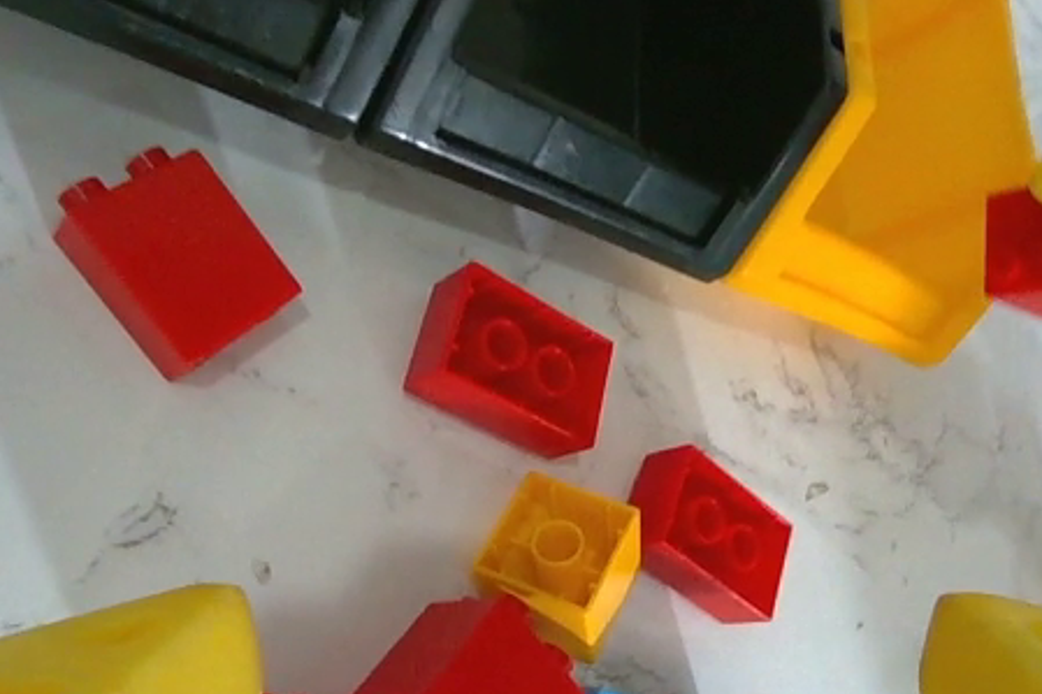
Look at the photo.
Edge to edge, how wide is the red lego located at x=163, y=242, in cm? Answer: 3.4 centimetres
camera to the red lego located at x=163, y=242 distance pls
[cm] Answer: 18.6 centimetres
